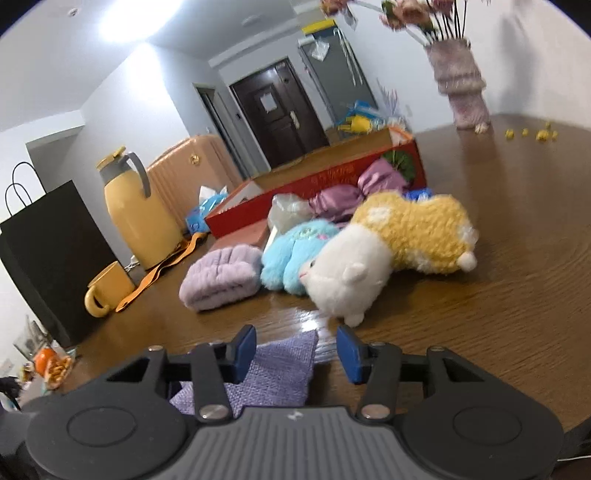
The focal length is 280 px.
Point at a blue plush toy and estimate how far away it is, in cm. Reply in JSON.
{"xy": [296, 247], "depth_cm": 26.4}
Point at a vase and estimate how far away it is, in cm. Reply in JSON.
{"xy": [458, 77], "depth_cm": 45.6}
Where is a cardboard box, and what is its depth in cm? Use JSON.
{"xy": [224, 217], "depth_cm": 40.1}
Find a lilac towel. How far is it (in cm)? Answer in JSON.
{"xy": [226, 276], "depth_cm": 28.2}
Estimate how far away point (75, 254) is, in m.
0.494
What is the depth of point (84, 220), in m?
0.534
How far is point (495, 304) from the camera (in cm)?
14.5
